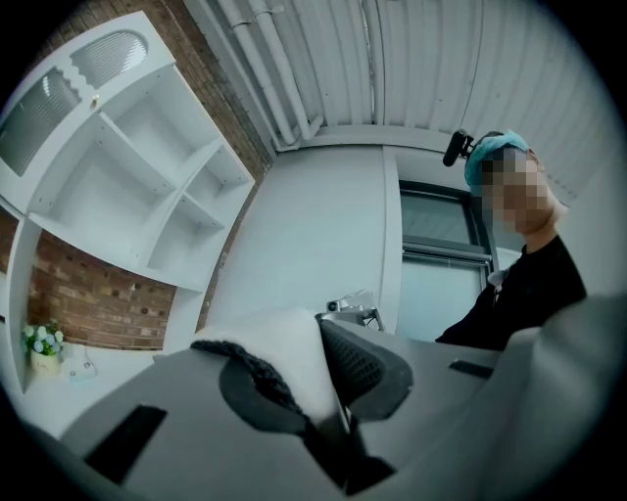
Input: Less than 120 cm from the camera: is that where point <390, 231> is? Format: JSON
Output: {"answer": true}
